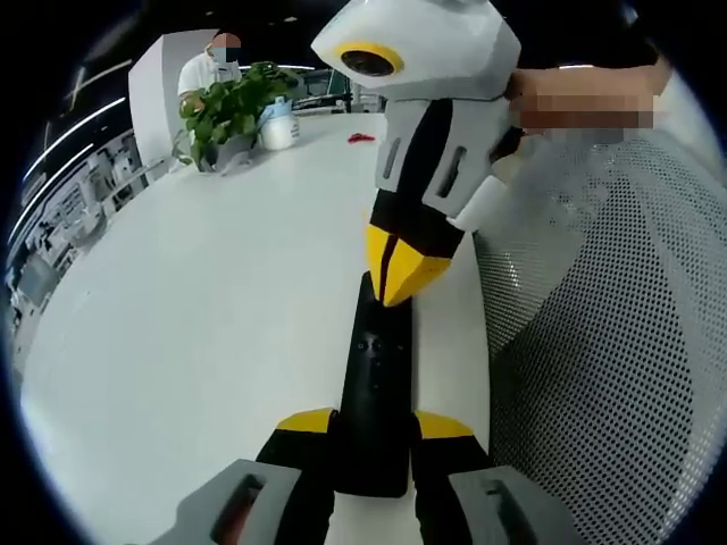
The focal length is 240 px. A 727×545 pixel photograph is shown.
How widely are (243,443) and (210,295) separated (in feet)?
0.45

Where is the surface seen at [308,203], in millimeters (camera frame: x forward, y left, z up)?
(291, 89, 116)

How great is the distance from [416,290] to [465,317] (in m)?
0.05

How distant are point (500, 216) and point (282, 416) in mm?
253

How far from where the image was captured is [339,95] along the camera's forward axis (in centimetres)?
127.2

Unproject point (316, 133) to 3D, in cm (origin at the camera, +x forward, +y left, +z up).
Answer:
(66.7, 20.2, 53.9)

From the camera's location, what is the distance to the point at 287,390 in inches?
5.24

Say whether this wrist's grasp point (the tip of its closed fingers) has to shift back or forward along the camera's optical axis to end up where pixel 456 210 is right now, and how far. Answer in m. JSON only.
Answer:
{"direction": "back", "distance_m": 0.023}

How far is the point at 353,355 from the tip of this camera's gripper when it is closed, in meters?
0.02

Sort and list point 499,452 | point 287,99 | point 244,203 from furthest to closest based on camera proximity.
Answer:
point 287,99, point 244,203, point 499,452

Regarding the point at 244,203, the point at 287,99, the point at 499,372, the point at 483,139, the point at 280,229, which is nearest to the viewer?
the point at 483,139

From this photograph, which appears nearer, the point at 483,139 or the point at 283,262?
the point at 483,139

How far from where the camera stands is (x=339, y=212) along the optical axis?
272 mm

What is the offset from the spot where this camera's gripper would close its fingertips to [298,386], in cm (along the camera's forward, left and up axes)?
(1.1, 4.6, -0.8)

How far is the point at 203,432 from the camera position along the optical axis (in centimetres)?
10.6

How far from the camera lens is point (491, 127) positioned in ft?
0.25

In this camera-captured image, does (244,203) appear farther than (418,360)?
Yes

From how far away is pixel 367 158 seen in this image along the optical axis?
1.403ft

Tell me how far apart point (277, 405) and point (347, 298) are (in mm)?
95

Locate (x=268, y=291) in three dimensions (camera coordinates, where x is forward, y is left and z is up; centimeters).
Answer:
(18.8, 9.0, 0.1)

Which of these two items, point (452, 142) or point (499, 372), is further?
point (499, 372)

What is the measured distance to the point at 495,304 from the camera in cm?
17.9

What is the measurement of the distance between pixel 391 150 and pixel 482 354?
14.5 cm

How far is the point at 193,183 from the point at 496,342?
695mm

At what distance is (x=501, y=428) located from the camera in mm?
120

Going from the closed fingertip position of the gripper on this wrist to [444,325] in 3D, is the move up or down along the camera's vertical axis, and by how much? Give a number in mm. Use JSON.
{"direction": "up", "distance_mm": 27}

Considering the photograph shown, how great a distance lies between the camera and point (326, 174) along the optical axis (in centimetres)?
36.7
